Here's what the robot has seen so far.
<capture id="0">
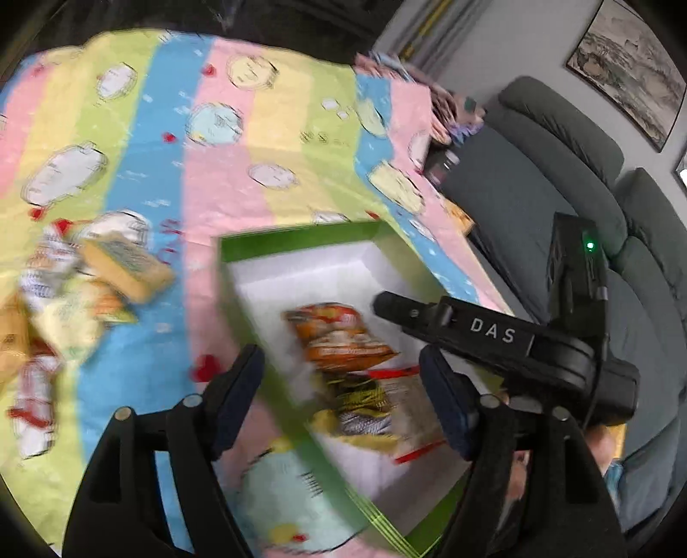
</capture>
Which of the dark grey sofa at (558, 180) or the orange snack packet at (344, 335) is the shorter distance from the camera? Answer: the orange snack packet
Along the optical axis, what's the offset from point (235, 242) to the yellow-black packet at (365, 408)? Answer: -30 millimetres
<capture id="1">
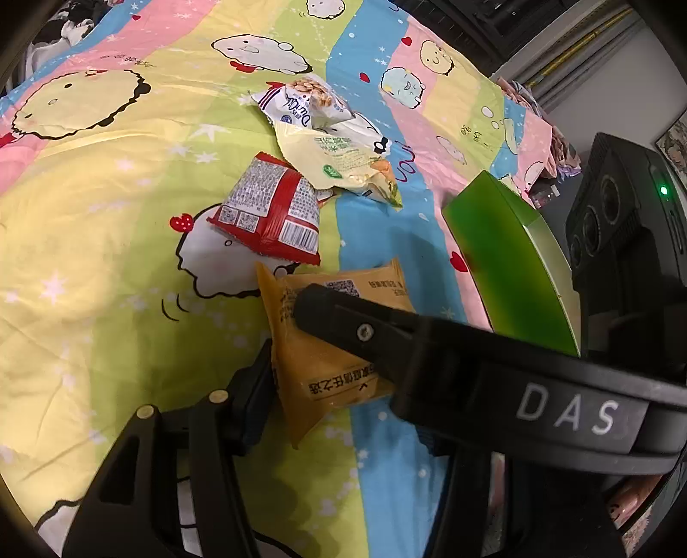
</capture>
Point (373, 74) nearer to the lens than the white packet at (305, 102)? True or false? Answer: false
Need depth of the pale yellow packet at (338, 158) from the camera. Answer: 175 millimetres
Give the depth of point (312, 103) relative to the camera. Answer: 173 millimetres
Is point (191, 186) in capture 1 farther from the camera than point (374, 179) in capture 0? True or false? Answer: false
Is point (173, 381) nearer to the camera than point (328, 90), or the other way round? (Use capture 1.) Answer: point (173, 381)
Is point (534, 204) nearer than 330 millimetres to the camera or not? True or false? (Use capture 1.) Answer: false
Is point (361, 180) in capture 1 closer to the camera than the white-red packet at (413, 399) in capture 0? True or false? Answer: true
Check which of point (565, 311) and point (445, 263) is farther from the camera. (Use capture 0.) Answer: point (445, 263)
